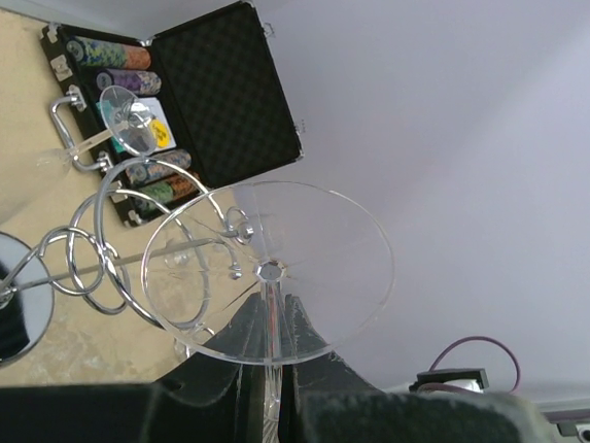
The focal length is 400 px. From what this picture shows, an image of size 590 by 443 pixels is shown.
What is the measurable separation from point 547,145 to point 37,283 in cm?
88.9

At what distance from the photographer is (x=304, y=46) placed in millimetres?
894

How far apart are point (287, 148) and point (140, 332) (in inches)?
16.44

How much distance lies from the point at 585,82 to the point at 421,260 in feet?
1.521

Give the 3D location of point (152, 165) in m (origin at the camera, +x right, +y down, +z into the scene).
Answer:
(-0.228, -0.089, 0.645)

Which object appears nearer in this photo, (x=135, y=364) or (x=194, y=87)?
(x=135, y=364)

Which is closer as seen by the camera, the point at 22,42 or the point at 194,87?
the point at 22,42

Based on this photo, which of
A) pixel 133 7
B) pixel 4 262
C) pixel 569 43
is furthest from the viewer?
pixel 569 43

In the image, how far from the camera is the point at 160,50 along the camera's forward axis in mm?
747

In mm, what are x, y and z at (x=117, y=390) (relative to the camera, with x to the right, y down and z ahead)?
(-15, 14, 33)

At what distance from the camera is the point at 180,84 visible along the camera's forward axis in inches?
29.96

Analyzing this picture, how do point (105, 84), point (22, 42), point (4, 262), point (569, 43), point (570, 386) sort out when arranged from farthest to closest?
point (570, 386) → point (569, 43) → point (105, 84) → point (22, 42) → point (4, 262)

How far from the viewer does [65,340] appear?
477mm

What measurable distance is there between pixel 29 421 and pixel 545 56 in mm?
946

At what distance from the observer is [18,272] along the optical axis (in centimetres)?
41.2

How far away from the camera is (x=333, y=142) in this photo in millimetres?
920

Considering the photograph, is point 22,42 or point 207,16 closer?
point 22,42

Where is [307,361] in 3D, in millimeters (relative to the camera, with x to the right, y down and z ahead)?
(3, 29, 83)

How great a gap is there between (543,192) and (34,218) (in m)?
0.889

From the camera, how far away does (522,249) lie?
84.8cm

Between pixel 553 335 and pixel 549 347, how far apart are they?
3.1 centimetres

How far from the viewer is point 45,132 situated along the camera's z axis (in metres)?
0.530

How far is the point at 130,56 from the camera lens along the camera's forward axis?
2.190ft
